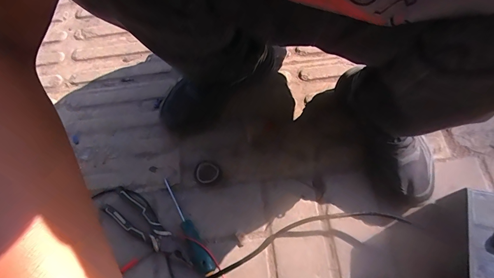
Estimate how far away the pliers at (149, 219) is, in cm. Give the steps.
Edge pixels: (101, 192), (169, 252)
Physical span parallel to the image plane ≈ 16.1 cm
Span in the image = √((169 - 101)² + (252 - 192)²) = 91 px
Focal length ≈ 310 px
Distance = focal length × physical span / span in the image = 310 × 16.1 / 91 = 54.8 cm
